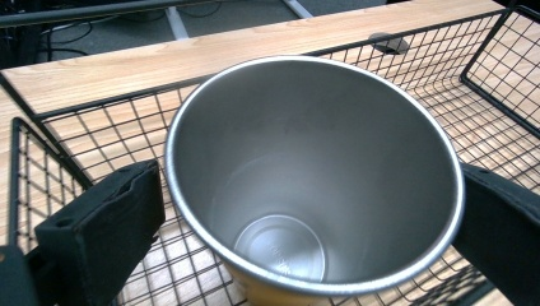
**Question:** Work out how far the basket floor at (x=447, y=107) is from the camera's viewpoint.
**Answer:** 26.9 cm

**Question:** Camera distance of the spot at pixel (x=135, y=102)?
**Answer:** 24.8 cm

**Question:** Camera distance of the spot at pixel (x=87, y=46)?
**Answer:** 134.7 cm

**Question:** Give me the depth of the spot at pixel (x=376, y=205).
**Answer:** 11.1 cm

**Question:** Could you estimate how far the spot at pixel (x=138, y=142) is from the camera?
**Answer:** 22.1 cm

**Question:** How far does the basket floor at (x=447, y=107) sit from the spot at pixel (x=87, y=46)?
**Answer:** 159.4 cm

